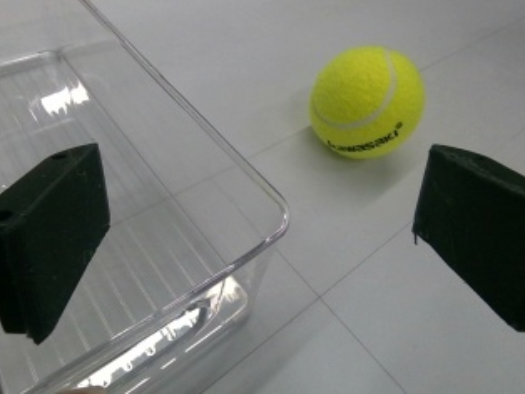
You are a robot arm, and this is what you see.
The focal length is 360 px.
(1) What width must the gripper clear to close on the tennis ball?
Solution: I'd put it at 6.2 centimeters.
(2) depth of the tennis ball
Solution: It's 19.4 centimeters away.
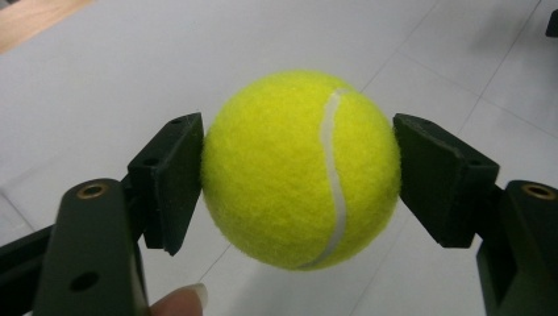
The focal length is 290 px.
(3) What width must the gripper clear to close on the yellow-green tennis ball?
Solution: I'd put it at 6.7 centimeters.
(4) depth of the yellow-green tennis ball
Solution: It's 8.2 centimeters away.
